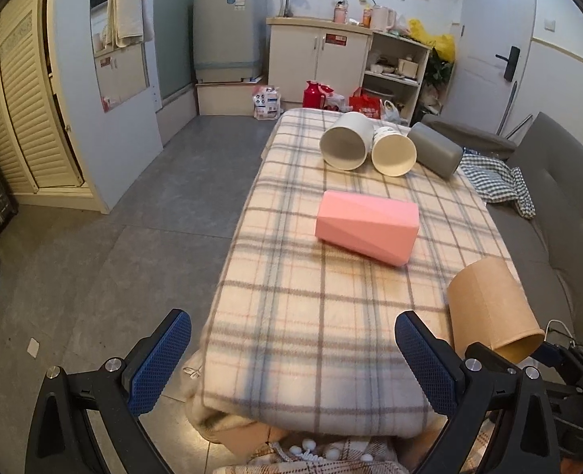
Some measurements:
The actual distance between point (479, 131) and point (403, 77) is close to 1.030 m.
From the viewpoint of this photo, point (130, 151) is 1.045 m away.
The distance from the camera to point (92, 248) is 0.824 m.
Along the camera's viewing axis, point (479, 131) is 0.849 m out.
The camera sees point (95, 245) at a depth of 0.837 m.
